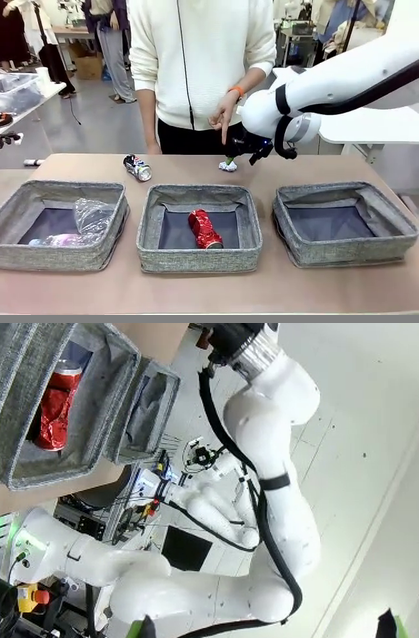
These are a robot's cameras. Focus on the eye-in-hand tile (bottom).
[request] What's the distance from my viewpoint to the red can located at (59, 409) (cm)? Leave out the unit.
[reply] 53.4
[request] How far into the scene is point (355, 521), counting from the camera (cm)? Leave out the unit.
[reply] 377.5
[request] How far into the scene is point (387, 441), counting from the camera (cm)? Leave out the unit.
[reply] 371.3
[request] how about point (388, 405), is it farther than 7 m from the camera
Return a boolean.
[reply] false
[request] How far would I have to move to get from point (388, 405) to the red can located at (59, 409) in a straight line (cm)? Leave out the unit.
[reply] 378.3
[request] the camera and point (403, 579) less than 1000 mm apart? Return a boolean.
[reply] false
